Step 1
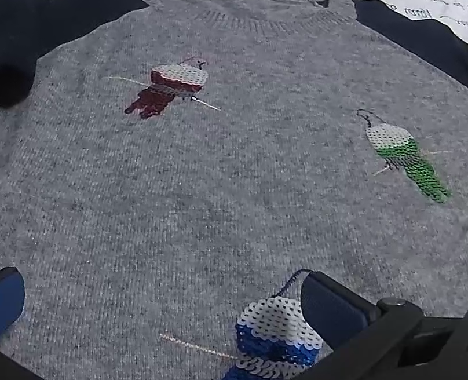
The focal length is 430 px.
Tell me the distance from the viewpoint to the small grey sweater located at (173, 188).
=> 0.21 metres.
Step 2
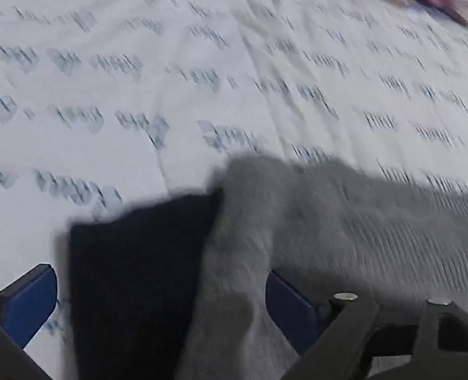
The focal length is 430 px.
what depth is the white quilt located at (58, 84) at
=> 0.28 metres.
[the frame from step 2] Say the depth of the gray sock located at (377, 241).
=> 0.26 metres.
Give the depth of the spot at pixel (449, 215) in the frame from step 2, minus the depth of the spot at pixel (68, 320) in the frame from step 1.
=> 0.15 metres.
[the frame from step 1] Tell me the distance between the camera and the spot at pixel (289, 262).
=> 0.19 metres.
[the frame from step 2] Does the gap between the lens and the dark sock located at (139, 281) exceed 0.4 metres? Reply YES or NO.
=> NO.
